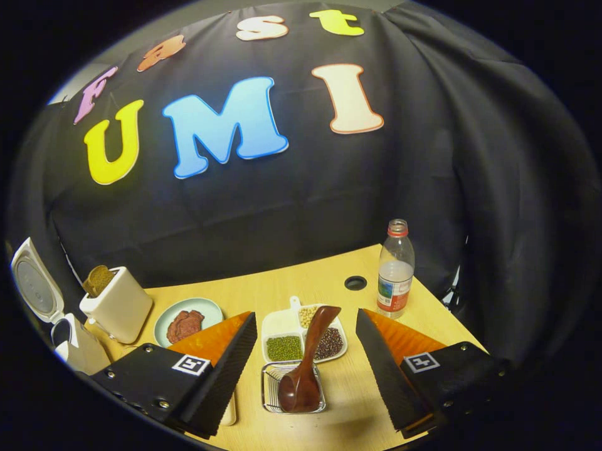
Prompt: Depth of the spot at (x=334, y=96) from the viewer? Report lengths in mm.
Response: 483 mm.

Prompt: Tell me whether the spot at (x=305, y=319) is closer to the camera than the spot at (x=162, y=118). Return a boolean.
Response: True

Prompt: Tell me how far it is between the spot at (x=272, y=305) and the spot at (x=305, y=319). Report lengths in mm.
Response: 105 mm.

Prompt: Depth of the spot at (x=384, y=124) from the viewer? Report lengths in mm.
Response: 518 mm.

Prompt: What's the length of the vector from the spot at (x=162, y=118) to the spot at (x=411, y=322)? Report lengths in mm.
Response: 887 mm.

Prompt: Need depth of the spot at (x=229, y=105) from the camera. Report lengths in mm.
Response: 459 mm.

